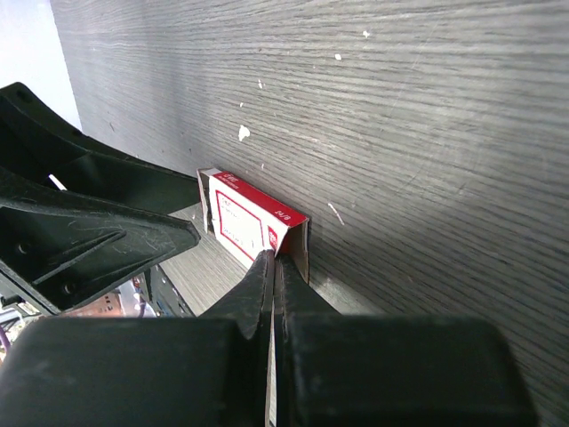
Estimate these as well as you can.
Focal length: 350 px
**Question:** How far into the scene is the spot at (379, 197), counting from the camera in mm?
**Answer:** 106

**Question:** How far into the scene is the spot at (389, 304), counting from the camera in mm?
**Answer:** 114

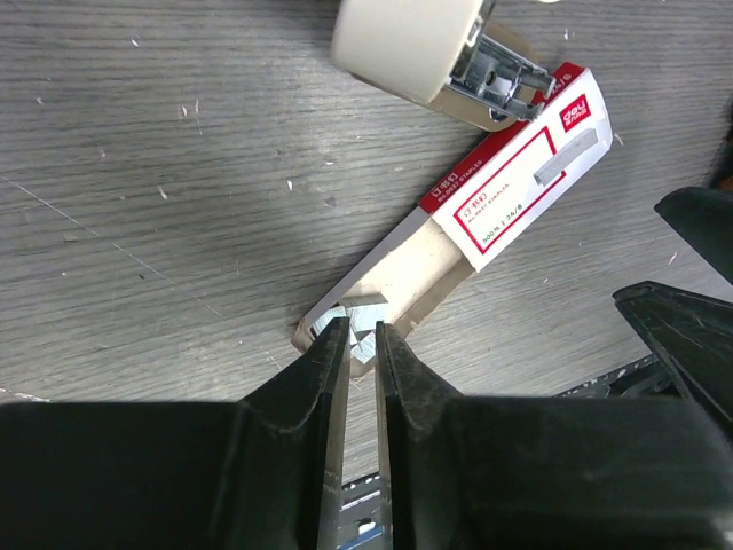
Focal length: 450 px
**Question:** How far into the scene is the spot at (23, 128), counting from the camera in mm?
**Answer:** 96

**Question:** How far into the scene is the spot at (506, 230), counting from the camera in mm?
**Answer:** 169

